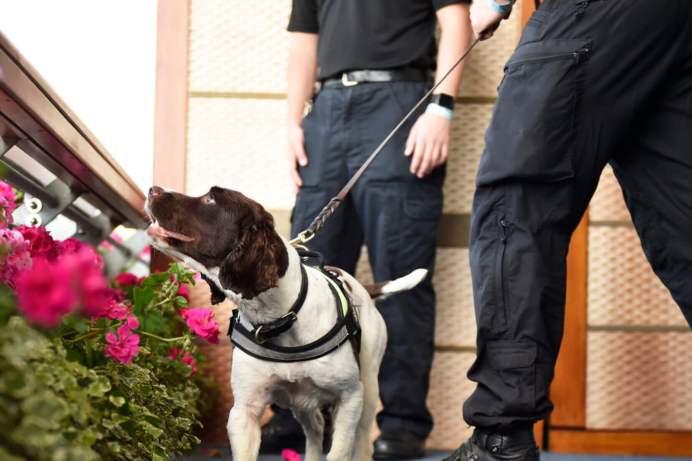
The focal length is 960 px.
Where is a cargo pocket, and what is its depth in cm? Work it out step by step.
Position in the image: (536, 113)
Edges: (513, 178), (563, 39)
Span in pixels = sqrt((563 - 513)^2 + (178 - 39)^2) = 148 px
Actual span ≈ 29.5 cm
Depth = focal length * actual span / span in pixels = 960 * 29.5 / 148 = 191.4 cm
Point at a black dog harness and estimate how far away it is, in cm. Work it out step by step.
Position in the image: (288, 320)
Edges: (240, 350), (351, 302)
Span in pixels = sqrt((351 - 240)^2 + (350 - 302)^2) = 121 px
Actual span ≈ 24.4 cm
Depth = focal length * actual span / span in pixels = 960 * 24.4 / 121 = 193.6 cm
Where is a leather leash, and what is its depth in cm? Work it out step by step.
Position in the image: (368, 163)
Edges: (295, 246), (479, 36)
Span in pixels = sqrt((479 - 295)^2 + (246 - 36)^2) = 279 px
Actual span ≈ 62.0 cm
Depth = focal length * actual span / span in pixels = 960 * 62.0 / 279 = 213.3 cm
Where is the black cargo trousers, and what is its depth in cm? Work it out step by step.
Position in the image: (378, 226)
Edges: (352, 88), (422, 437)
Span in pixels = sqrt((422 - 352)^2 + (437 - 88)^2) = 356 px
Actual span ≈ 107.4 cm
Depth = focal length * actual span / span in pixels = 960 * 107.4 / 356 = 289.6 cm
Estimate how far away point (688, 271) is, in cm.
201.6
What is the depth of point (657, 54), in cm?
191.3
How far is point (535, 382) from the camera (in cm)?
197.3
